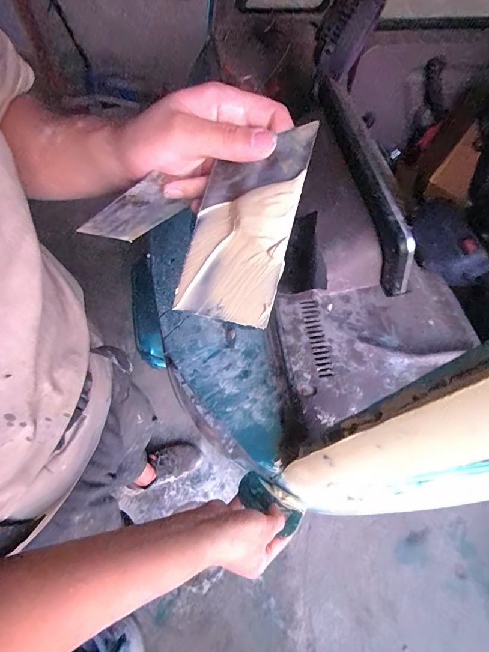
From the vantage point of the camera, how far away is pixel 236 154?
0.25m

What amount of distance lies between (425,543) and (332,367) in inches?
46.76

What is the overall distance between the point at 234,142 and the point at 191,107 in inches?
1.59

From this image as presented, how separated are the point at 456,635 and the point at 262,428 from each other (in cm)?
129.7

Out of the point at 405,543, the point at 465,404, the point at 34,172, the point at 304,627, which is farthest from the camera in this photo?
the point at 405,543

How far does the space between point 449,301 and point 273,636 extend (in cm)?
120.6

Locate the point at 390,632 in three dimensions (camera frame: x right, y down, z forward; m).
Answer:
(0.471, 0.990, 1.167)

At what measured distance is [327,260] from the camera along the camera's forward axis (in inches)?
21.43

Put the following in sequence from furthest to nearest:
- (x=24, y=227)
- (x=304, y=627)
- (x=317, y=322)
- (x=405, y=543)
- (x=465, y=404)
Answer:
1. (x=405, y=543)
2. (x=304, y=627)
3. (x=317, y=322)
4. (x=24, y=227)
5. (x=465, y=404)

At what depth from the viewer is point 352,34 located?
3.117ft

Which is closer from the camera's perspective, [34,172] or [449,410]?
[449,410]

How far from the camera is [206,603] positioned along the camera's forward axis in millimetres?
1186

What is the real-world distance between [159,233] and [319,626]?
130.4 centimetres

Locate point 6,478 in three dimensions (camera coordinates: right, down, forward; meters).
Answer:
(-0.194, 0.125, 0.296)

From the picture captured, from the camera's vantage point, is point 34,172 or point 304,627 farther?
point 304,627

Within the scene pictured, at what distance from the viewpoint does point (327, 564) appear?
4.083 ft

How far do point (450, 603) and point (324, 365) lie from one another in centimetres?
127.5

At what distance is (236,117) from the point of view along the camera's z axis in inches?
10.07

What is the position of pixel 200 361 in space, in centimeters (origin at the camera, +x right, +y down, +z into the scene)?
(-6.9, 5.6, 56.9)

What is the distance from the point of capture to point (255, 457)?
491 millimetres

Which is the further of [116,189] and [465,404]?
[116,189]

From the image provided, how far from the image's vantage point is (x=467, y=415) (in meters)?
0.21

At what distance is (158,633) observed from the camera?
1.18m
